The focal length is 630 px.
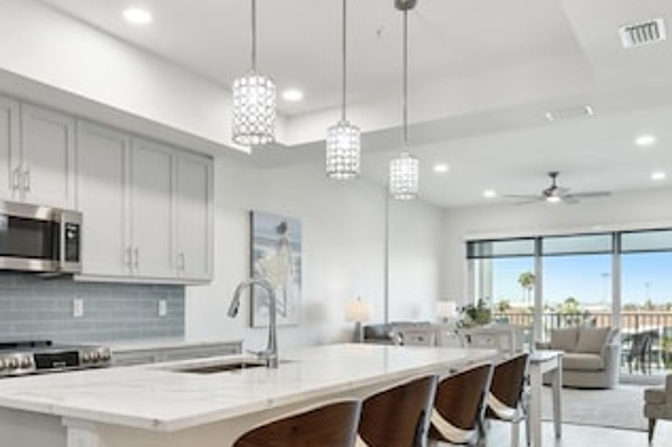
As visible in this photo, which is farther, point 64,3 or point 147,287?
point 147,287

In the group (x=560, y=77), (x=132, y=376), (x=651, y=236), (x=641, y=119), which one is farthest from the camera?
(x=651, y=236)

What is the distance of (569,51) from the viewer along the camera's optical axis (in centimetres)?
417

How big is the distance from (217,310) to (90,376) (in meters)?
3.37

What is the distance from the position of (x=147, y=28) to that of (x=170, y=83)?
0.54m

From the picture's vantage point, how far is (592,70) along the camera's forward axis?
4000 mm

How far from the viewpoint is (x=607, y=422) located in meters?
5.75

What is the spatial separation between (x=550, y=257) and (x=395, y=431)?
8.63 m

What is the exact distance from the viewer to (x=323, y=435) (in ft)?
5.01

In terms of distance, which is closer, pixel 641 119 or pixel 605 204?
pixel 641 119

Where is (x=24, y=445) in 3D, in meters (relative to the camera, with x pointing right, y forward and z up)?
(-0.91, 1.72, -0.65)

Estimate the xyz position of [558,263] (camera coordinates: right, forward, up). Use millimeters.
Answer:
(3496, 10030, -688)

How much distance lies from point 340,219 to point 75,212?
4.30m

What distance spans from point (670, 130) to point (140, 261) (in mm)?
4986

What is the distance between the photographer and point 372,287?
843cm

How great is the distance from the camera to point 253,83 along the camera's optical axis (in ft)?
8.84

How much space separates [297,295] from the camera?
22.5 ft

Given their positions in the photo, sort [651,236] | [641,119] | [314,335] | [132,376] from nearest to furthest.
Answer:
1. [132,376]
2. [641,119]
3. [314,335]
4. [651,236]

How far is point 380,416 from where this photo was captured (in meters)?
2.10

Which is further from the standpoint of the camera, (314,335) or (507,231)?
(507,231)

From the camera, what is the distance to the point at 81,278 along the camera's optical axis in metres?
4.00

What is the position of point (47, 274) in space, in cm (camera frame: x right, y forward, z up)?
(-175, 371, -32)

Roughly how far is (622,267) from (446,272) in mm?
2660
